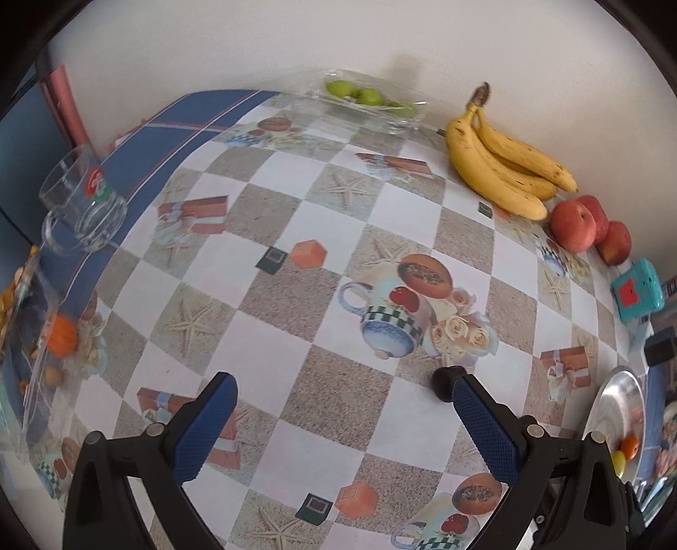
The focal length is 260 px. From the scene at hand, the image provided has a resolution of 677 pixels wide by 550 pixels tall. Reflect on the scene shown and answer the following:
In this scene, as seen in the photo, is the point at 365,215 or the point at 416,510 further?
the point at 365,215

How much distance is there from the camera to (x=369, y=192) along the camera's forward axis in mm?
252

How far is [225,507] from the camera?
0.435 feet

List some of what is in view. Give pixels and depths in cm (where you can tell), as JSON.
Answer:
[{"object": "counter", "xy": [271, 322], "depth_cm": 19.5}, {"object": "upright glass mug", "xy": [83, 207]}]

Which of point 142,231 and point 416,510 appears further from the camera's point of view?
point 142,231

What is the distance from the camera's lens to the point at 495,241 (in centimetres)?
24.4

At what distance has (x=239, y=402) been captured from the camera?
0.169 metres

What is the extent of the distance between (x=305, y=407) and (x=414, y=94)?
42.5cm

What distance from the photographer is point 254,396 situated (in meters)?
0.172

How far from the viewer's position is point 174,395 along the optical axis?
6.41 inches

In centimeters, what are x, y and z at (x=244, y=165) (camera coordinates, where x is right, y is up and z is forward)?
(-11.3, 15.2, 25.5)

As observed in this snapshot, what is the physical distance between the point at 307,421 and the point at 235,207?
0.207m

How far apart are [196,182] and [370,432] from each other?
30.6 centimetres

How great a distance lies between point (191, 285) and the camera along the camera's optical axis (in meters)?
0.200

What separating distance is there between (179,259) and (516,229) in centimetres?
37.0

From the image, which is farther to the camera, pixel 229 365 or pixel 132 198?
pixel 132 198

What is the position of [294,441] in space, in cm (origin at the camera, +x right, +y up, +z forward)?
(-3.4, -10.1, 16.2)

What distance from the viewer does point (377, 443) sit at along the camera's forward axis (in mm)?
166
